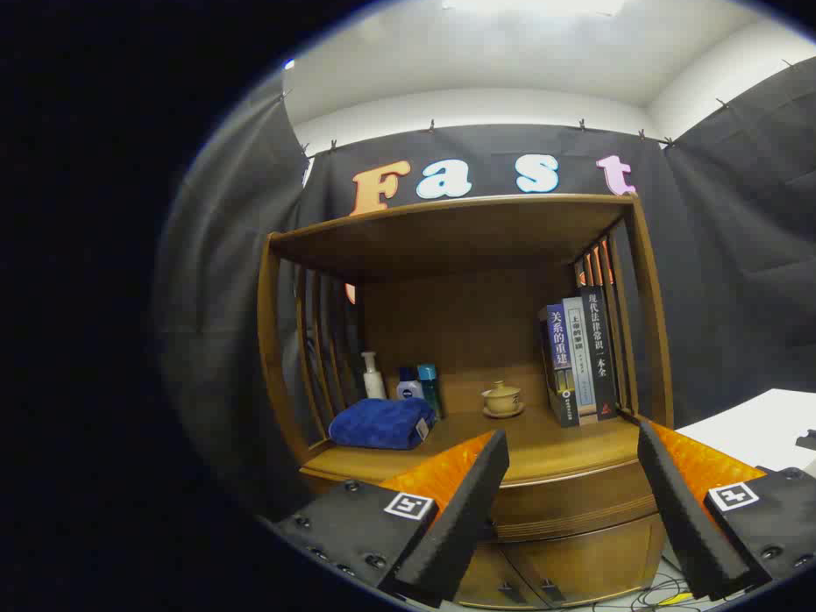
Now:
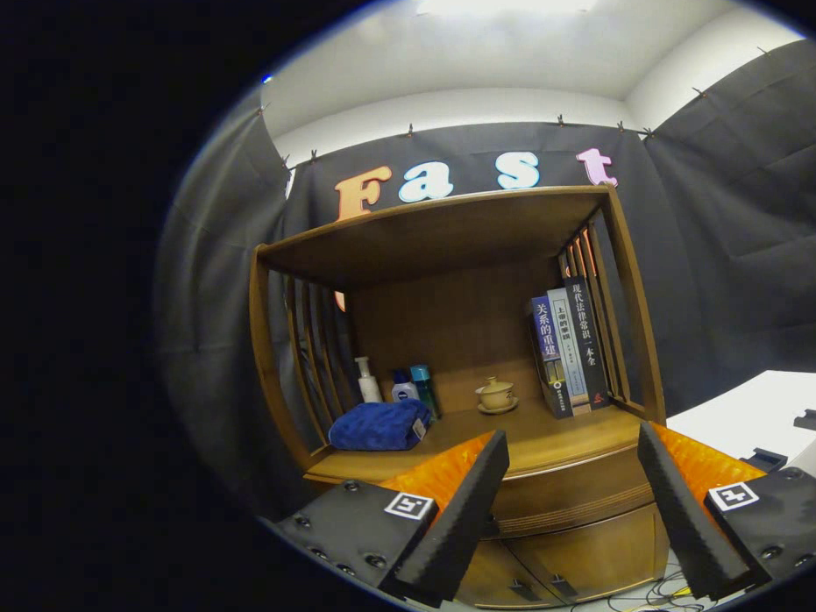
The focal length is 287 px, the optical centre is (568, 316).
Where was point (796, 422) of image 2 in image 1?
[798, 441]
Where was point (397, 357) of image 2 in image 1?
[404, 354]
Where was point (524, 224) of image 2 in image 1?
[544, 229]
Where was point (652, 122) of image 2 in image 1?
[673, 131]
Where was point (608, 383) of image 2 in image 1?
[617, 395]
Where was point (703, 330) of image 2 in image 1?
[712, 344]
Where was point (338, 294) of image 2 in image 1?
[349, 286]
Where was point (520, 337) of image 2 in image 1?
[531, 342]
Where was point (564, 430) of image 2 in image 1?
[568, 440]
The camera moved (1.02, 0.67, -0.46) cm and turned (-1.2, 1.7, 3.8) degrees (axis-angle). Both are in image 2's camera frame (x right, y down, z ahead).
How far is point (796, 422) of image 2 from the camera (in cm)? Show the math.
In image 1: (798, 441)
Lens distortion: too large to triangulate
Depth ≈ 41.5 cm
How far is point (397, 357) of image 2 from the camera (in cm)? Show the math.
In image 1: (404, 354)
Lens distortion: too large to triangulate
Depth ≈ 61.4 cm
